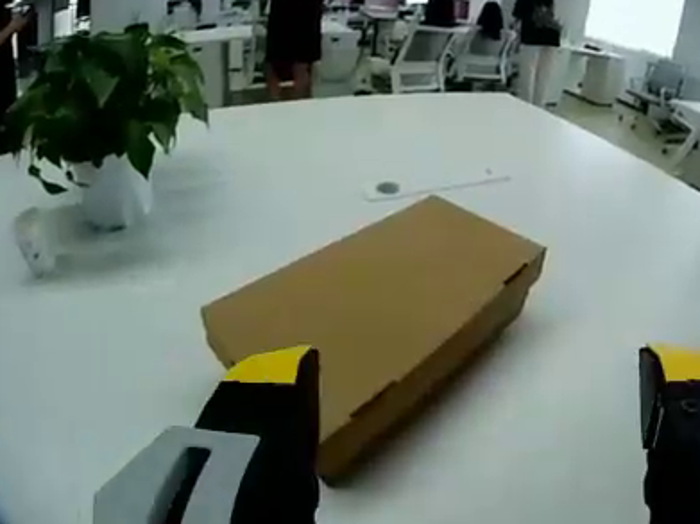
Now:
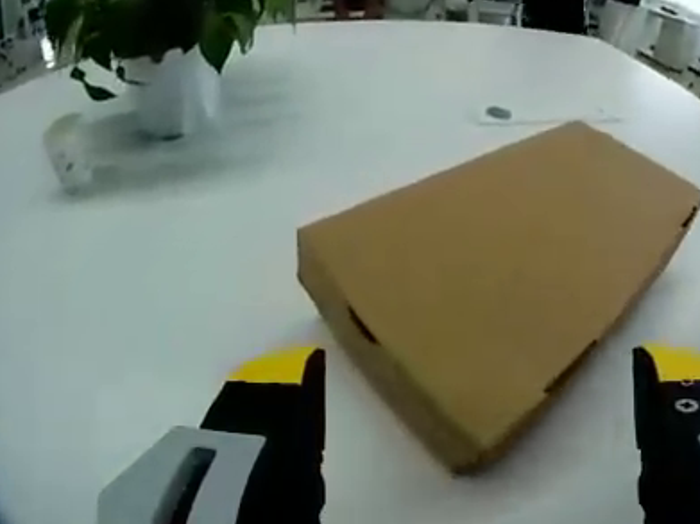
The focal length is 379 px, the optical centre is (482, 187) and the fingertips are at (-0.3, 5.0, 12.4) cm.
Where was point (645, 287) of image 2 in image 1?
[487, 333]
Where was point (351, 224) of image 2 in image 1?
[243, 300]
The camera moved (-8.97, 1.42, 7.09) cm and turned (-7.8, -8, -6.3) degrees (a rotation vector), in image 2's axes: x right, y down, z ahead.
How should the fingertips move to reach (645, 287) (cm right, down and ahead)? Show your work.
Match in image 1: (487, 333)
Lens distortion: too large to triangulate
Depth ≈ 22.7 cm
Right of the camera ≈ 10.7 cm
Down from the camera ≈ 6.6 cm
Offset = (right, down, depth) - fingertips = (10.7, 6.6, 22.7) - (-0.3, 5.0, 12.4) = (11.0, 1.6, 10.3) cm
Would the fingertips close on that exact spot? no
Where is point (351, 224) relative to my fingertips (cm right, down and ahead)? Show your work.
Match in image 1: (243, 300)
Lens distortion: too large to triangulate
Depth ≈ 21.1 cm
Right of the camera ≈ -7.6 cm
Down from the camera ≈ 2.2 cm
Offset = (right, down, depth) - fingertips = (-7.6, 2.2, 21.1) - (-0.3, 5.0, 12.4) = (-7.3, -2.8, 8.7) cm
Would the fingertips close on that exact spot? no
